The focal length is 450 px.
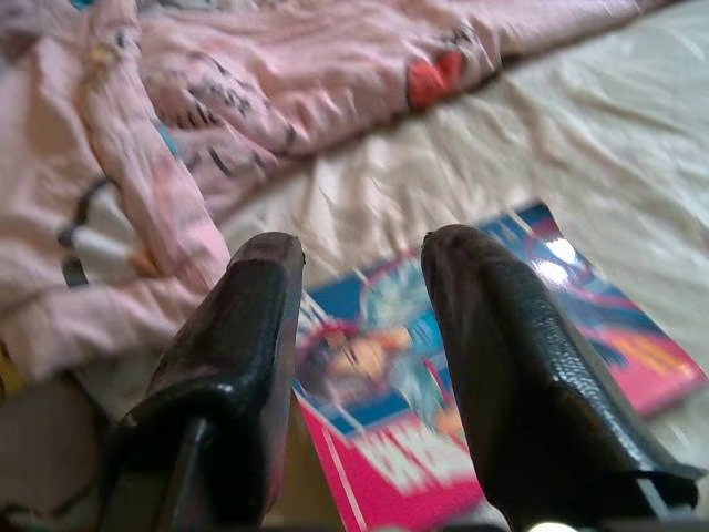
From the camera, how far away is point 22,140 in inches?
13.06

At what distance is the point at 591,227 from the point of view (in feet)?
1.064

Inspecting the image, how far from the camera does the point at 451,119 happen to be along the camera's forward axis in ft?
1.369

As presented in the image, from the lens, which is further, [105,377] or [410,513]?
[105,377]

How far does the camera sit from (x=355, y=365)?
0.255 metres

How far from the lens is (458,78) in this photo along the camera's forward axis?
0.418m

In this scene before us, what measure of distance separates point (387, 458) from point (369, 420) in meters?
0.021

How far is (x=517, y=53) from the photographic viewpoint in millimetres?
450

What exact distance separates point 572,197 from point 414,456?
0.784 ft

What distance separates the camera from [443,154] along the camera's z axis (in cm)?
38.8

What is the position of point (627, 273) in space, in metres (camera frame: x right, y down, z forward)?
(0.185, 0.006, 0.295)

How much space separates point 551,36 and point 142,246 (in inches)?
17.89

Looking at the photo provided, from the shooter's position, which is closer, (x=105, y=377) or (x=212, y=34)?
(x=105, y=377)

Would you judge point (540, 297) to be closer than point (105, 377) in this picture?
Yes

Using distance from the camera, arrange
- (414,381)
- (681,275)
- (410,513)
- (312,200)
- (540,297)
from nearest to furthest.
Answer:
(540,297), (410,513), (414,381), (681,275), (312,200)

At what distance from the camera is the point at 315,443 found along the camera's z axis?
9.05 inches

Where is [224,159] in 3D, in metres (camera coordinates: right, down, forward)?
(-0.092, -0.076, 0.322)

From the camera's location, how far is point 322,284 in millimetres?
289

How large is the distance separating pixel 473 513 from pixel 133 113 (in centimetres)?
31.3

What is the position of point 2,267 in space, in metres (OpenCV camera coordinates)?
(-0.210, 0.002, 0.267)

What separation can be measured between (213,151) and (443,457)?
0.815 feet

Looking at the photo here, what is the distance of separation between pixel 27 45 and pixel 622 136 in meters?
0.549

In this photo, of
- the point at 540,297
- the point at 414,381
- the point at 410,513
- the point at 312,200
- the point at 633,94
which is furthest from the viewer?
the point at 633,94
